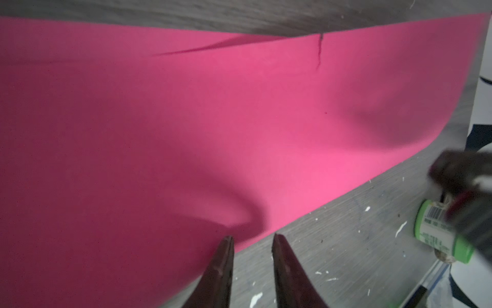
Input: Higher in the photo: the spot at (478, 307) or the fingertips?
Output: The fingertips.
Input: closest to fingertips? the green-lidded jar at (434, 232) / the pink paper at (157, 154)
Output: The pink paper.
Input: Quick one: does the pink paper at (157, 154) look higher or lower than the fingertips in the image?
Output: Higher.
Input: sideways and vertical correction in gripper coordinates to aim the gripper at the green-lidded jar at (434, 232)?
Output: Right: 26.4 cm / down: 12.4 cm.
